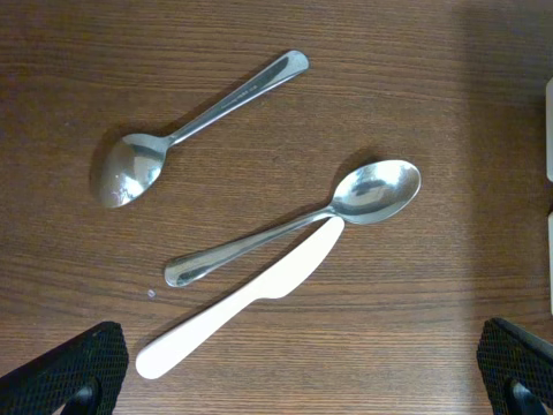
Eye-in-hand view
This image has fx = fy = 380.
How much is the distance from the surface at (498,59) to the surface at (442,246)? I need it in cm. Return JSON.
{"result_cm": 15.9}
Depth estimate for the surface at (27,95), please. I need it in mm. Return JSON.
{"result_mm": 290}
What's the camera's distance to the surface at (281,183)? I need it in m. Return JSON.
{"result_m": 0.279}
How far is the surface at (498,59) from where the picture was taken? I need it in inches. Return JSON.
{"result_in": 11.3}
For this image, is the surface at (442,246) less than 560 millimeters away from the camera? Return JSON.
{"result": true}
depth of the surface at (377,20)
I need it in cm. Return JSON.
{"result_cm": 29.3}
